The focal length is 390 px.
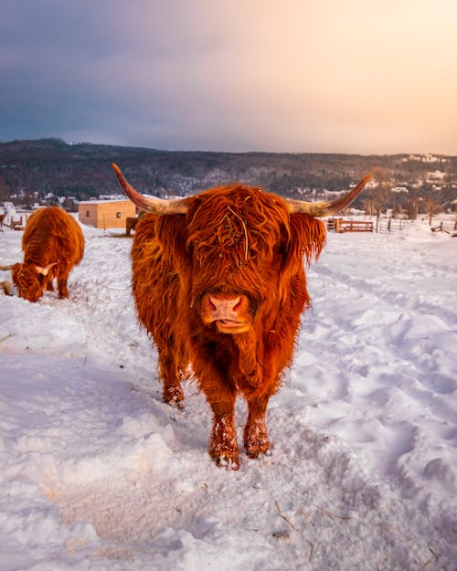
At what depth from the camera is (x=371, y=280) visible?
29.7 ft

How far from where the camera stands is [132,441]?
254cm

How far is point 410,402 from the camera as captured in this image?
337cm

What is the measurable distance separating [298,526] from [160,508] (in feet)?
2.53

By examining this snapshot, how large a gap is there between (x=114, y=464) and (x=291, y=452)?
1230 mm

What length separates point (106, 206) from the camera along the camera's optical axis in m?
44.1

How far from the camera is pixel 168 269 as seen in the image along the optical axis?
3.30 meters

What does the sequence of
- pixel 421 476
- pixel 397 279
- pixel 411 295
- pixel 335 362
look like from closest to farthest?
pixel 421 476 < pixel 335 362 < pixel 411 295 < pixel 397 279

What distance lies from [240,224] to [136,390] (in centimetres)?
225

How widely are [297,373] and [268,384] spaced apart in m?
1.62

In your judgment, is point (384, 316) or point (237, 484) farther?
point (384, 316)

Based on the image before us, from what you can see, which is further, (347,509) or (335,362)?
(335,362)

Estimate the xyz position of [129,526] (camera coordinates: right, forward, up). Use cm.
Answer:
(-51, 200, -124)

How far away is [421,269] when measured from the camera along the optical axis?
10953mm

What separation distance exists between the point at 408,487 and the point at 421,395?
1432mm

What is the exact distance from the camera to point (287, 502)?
2.34 metres

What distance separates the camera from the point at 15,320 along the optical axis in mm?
5324

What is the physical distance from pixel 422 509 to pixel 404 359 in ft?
8.21

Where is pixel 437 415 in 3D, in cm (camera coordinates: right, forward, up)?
(172, 321, -107)

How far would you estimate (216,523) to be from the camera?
2010mm

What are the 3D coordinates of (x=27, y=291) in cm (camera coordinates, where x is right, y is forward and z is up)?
(-390, 759, -12)

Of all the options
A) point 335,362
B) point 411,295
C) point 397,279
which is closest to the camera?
point 335,362

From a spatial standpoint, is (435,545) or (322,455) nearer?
(435,545)
